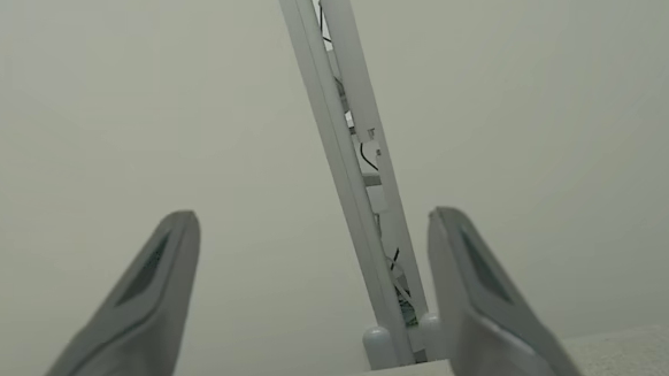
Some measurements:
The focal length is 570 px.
**Question:** How far is the spot at pixel (438, 158) from me, looking through this camera (meters)? Return JSON.
**Answer:** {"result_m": 0.697}

**Question:** Please tell me the depth of the spot at pixel (291, 250) as seen from the camera. Give it in meters. Return JSON.
**Answer:** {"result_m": 0.744}

**Question:** The spot at pixel (516, 335) or the spot at pixel (313, 137): which one is farther away from the camera? Return JSON.
**Answer:** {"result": "spot at pixel (313, 137)"}

**Question:** What's the distance to the spot at pixel (275, 331) from the camera position (meters)? Return JSON.
**Answer:** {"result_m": 0.785}

**Question:** depth from camera for the spot at pixel (228, 274)
Give it in meters. Return JSON.
**Answer:** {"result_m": 0.761}

